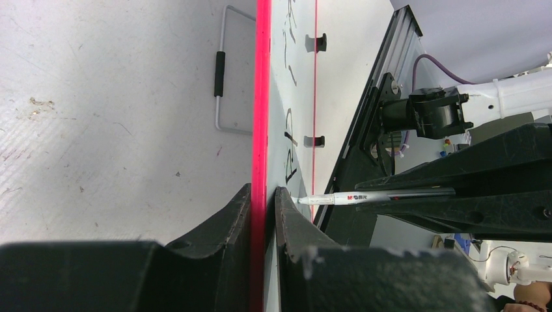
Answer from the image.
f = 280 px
Camera's-eye view: which sideways move, right or left, would carry the gripper clear of the black grip?
Right

In the camera's view, shifting the gripper which way, left or right, would narrow the sideways gap to the black grip?
Left

